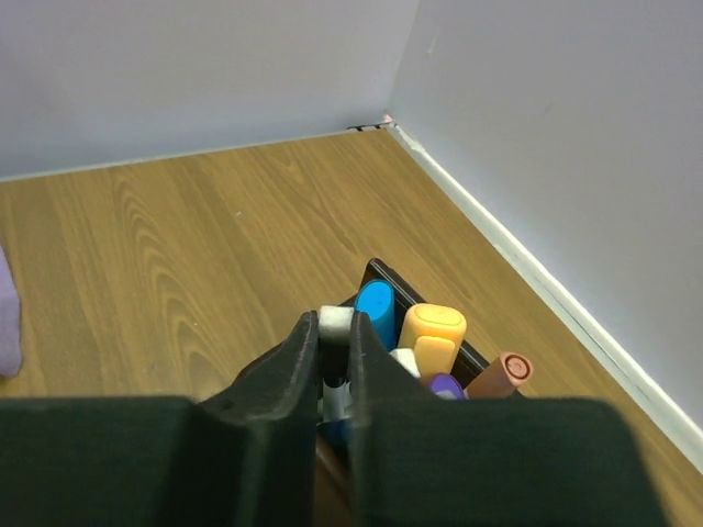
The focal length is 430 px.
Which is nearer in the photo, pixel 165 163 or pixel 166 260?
pixel 166 260

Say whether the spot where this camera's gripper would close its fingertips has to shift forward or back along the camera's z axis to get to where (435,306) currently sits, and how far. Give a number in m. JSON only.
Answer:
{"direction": "forward", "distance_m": 0.023}

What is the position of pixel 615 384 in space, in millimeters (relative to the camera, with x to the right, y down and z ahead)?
(228, 104, 373)

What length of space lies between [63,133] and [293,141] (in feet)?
0.755

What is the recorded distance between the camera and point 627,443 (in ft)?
0.104

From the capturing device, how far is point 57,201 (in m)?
0.366

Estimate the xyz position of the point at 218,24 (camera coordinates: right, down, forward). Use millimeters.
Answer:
(-132, -233, 413)

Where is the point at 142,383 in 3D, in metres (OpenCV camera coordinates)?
(-0.141, 0.078, 0.284)

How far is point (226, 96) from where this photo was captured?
0.474 metres

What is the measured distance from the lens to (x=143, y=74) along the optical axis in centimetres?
41.3

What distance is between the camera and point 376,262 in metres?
0.198

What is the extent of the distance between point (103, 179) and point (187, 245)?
11.2cm

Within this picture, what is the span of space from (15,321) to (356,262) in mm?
259

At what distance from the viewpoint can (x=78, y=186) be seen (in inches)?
15.03

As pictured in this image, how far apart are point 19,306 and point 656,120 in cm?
49.5

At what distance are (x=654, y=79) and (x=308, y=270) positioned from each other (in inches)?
12.40

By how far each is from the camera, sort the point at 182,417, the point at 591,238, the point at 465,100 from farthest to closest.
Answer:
the point at 465,100
the point at 591,238
the point at 182,417

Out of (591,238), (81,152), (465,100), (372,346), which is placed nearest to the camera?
(372,346)

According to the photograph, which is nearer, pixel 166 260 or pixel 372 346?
pixel 372 346

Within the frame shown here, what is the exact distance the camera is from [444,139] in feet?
1.755

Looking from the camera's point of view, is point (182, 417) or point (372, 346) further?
point (372, 346)

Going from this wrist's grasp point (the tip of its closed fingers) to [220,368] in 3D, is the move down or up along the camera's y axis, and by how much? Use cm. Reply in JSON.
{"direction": "down", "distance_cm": 5.3}

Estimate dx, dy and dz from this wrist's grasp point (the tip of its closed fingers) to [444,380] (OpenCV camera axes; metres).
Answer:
(0.037, 0.020, 0.001)

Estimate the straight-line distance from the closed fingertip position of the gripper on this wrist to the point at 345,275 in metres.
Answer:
0.235

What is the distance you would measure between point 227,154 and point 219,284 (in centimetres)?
17.3

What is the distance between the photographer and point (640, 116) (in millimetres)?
345

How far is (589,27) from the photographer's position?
360 mm
